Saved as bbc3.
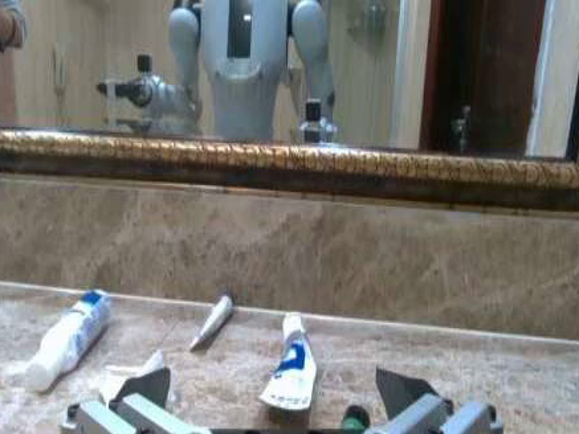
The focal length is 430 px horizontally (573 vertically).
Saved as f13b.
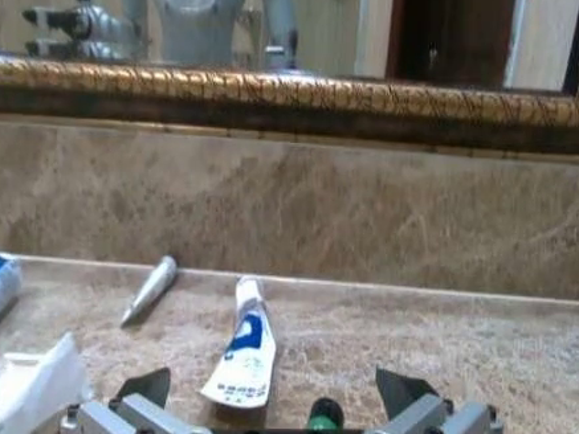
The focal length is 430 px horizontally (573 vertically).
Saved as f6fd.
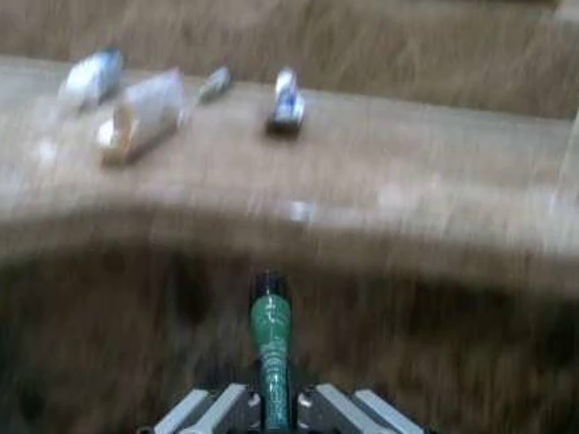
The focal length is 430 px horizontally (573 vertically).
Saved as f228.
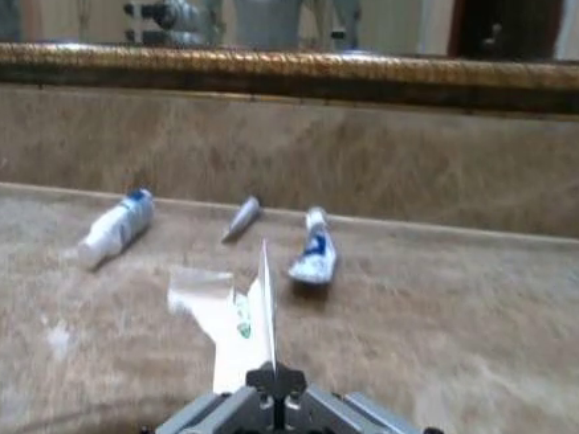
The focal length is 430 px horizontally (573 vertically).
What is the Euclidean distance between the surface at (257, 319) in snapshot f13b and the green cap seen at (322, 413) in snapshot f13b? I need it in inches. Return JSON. {"answer_in": 4.8}
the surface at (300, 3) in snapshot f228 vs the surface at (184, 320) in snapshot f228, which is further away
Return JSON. {"answer": "surface at (300, 3) in snapshot f228"}
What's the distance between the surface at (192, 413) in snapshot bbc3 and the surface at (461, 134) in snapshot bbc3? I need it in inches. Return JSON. {"answer_in": 55.2}
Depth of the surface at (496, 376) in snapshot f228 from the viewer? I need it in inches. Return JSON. {"answer_in": 14.7}
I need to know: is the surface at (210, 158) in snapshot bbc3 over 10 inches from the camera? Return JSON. {"answer": true}
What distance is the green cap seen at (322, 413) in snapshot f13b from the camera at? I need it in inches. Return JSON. {"answer_in": 11.4}
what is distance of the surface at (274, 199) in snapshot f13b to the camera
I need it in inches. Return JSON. {"answer_in": 19.7}
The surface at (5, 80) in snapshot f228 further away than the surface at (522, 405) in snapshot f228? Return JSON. {"answer": true}
